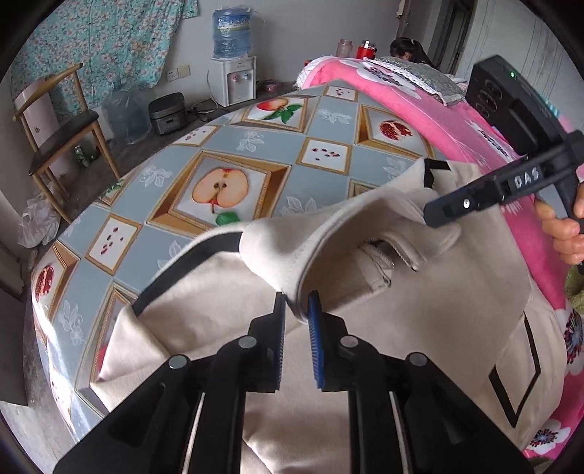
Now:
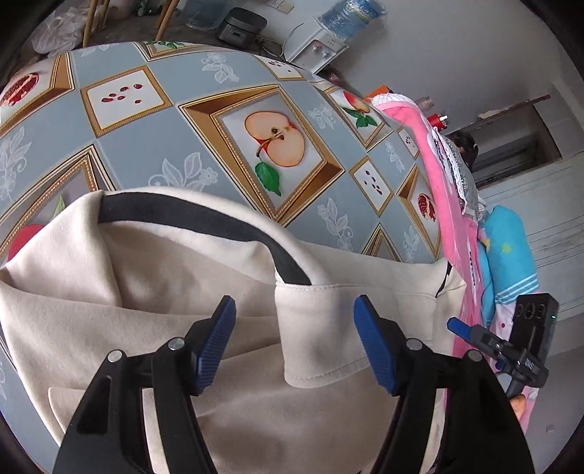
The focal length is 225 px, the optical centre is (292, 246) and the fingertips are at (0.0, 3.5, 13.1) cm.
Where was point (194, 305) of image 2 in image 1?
[217, 334]
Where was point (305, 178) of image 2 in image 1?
[258, 199]
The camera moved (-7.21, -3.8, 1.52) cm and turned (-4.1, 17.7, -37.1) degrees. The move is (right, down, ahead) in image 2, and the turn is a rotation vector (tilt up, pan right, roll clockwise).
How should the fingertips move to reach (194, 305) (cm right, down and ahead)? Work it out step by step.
Same point in image 1: (217, 334)
Lens distortion: too large to triangulate
Depth ≈ 11.3 cm
Right of the camera ≈ -5.4 cm
Down from the camera ≈ 3.3 cm
From the fingertips = (right, down, depth) − fingertips = (-5.4, 3.3, 11.3) − (0.0, 3.5, 13.1) = (-5.4, -0.2, -1.8) cm
Would the fingertips close on that exact spot? no
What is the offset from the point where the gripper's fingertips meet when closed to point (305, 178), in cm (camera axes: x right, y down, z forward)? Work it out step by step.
Same point in image 1: (258, 199)
Lens distortion: small
Without the rotation = (258, 199) rotated by (4.1, -17.7, 37.1) degrees = (231, 143)
Parallax in x = 231 − 305 = -74 px
Pixels from centre = 231 − 292 = -61 px
Depth = (focal length × move right − pixels from centre × move ahead) ÷ parallax = (225 × (-7.21) − (-61) × 1.52) ÷ (-74) = (-1622.25 − (-92.72)) ÷ (-74) = -1529.53 ÷ (-74) = 20.7 cm
Right of the camera = (x − centre x) × depth ÷ focal length = (305 − 292) × 20.7 ÷ 225 = 1.2 cm
Down from the camera = (y − centre y) × depth ÷ focal length = (178 − 246) × 20.7 ÷ 225 = -6.3 cm
From the fingertips = (right, down, depth) − fingertips = (1.2, -6.3, 20.7) − (0.0, 3.5, 13.1) = (1.2, -9.8, 7.6) cm
Would the fingertips close on that exact spot? no
